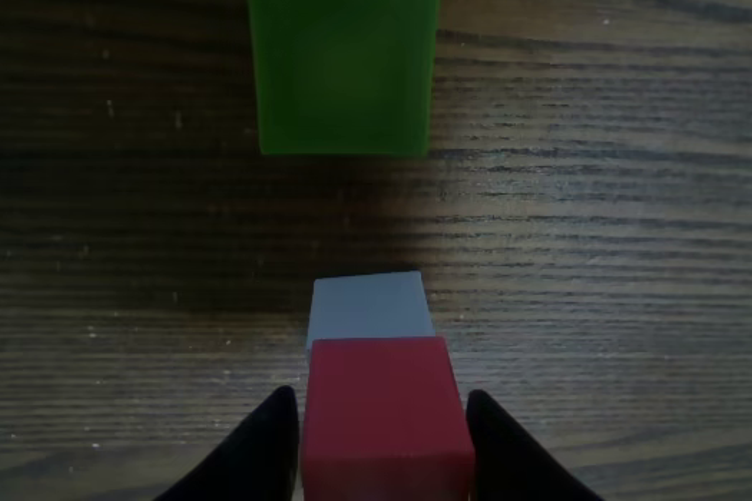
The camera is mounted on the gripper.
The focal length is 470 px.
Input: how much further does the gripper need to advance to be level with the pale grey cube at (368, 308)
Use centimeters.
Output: About 1.5 centimeters.
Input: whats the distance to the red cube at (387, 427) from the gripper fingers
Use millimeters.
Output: About 26 millimeters.
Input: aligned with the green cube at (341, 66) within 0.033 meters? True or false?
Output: False.
